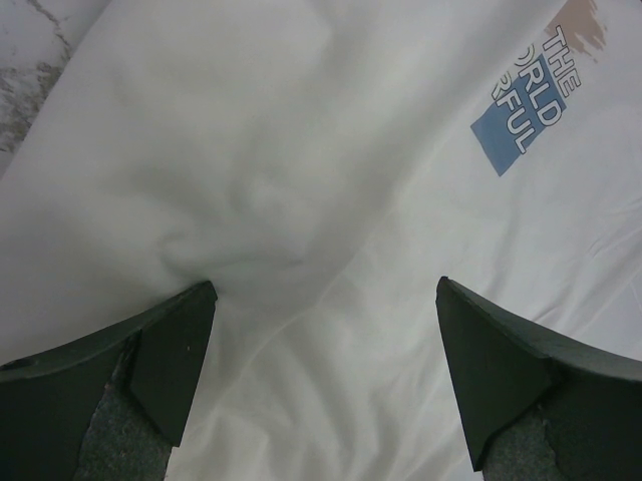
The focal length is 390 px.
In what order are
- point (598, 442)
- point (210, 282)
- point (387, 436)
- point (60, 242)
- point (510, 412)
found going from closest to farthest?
point (598, 442)
point (510, 412)
point (60, 242)
point (210, 282)
point (387, 436)

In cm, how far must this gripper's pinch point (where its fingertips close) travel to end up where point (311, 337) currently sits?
3.5

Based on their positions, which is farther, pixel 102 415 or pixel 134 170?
pixel 134 170

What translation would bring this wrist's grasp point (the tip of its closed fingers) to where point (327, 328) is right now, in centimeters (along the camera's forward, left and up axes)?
(2.7, -0.2, -2.0)

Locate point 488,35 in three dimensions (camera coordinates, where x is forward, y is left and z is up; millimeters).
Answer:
(163, -68, 87)

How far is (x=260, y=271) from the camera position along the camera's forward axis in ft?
0.514

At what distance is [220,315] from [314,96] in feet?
0.300

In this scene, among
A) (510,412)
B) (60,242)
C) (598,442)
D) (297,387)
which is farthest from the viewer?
(297,387)

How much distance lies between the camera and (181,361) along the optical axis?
117mm

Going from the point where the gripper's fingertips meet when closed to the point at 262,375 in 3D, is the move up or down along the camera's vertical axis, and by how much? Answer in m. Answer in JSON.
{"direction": "down", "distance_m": 0.039}

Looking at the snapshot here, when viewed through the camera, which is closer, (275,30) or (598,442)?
(598,442)

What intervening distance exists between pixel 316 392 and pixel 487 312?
104 mm

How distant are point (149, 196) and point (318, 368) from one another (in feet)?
0.341

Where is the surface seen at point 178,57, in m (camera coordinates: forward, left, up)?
(0.123, 0.047, 0.058)

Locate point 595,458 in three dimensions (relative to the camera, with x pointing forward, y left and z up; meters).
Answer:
(0.064, -0.044, -0.036)

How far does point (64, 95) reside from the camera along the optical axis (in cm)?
11.6

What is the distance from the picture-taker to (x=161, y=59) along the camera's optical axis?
12.2cm

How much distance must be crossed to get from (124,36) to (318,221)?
0.090 m

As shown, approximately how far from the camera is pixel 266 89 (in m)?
0.136

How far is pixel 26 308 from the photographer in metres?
0.129

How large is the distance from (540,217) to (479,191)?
1.83 inches

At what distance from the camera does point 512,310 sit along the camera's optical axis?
0.721 feet

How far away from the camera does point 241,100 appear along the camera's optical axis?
13.5 centimetres

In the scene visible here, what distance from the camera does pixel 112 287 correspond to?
0.137 meters

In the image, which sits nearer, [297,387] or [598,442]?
[598,442]

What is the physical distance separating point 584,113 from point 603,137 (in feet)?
0.073

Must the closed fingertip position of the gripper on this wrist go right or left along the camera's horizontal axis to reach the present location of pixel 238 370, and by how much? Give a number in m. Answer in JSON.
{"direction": "left", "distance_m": 0.036}
